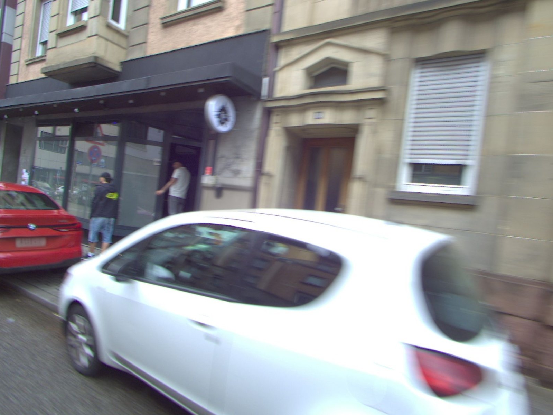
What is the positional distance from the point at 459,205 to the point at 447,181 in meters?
0.58

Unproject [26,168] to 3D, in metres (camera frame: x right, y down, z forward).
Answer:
(-7.49, -1.12, 10.24)

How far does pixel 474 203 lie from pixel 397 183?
0.96 metres

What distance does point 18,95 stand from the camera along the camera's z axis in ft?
35.3

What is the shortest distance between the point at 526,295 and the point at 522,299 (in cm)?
5

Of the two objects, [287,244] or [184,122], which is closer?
[287,244]

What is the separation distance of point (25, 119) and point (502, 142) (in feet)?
40.6

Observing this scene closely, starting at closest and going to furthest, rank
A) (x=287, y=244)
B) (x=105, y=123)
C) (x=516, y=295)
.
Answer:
1. (x=287, y=244)
2. (x=516, y=295)
3. (x=105, y=123)

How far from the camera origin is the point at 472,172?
433 centimetres

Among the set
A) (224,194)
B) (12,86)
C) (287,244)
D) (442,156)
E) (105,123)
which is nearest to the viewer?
(287,244)

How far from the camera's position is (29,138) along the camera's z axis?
33.7ft

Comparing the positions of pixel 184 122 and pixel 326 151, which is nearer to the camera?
pixel 326 151

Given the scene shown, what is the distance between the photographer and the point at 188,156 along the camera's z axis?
1313cm

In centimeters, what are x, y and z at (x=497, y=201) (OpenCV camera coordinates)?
(258, -7, 399)

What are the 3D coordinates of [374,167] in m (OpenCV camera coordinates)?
(1.37, -0.53, 4.79)

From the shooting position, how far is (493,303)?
383 centimetres

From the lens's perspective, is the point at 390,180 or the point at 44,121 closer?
the point at 390,180

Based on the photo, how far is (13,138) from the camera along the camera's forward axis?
37.4 feet

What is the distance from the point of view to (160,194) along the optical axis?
7323mm

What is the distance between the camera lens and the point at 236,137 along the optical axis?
5.98 m

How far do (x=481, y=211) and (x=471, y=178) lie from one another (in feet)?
1.57

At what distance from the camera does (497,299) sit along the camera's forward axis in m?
3.80

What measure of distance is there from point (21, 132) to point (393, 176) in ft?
41.0
